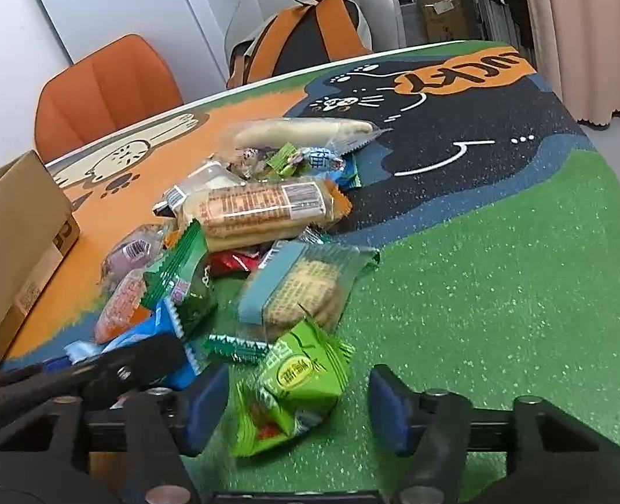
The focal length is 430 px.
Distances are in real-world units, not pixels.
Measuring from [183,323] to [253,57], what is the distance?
81.3 centimetres

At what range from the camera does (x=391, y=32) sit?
2.508 ft

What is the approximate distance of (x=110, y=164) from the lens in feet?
1.788

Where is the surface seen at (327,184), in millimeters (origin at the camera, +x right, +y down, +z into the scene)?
(11, -41, 261)

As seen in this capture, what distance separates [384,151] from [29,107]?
1.245m

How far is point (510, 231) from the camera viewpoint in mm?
211

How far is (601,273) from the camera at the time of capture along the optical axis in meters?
0.169

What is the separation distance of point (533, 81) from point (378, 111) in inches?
5.94

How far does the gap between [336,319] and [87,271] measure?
9.32 inches

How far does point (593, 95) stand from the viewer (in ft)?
4.550

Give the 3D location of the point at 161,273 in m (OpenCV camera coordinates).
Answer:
(-0.071, 0.010, 0.200)

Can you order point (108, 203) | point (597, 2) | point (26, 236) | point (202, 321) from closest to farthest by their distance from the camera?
point (202, 321) → point (26, 236) → point (108, 203) → point (597, 2)

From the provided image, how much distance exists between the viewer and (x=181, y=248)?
8.16 inches

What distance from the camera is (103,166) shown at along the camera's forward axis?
21.65 inches

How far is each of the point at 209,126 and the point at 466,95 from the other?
1.004ft

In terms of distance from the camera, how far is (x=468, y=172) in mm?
262

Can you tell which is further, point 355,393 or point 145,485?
point 355,393

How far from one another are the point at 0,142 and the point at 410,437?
131.2 cm

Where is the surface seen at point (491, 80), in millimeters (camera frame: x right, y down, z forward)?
(173, -164, 364)

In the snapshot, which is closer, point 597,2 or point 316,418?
point 316,418

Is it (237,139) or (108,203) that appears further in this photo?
(108,203)

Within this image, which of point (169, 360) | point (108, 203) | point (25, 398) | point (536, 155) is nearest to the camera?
point (25, 398)

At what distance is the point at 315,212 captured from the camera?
0.242 metres
